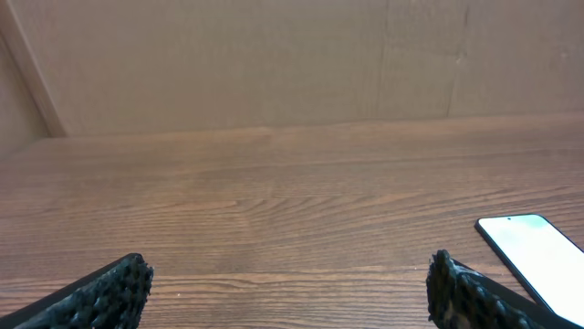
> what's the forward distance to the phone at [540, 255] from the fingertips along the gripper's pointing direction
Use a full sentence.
Only counting the approach direction, the phone at [540, 255] is forward of the fingertip plane by 14.8 centimetres.
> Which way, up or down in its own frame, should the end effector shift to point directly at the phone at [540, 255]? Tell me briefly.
You'd move down.
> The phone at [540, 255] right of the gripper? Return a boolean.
True
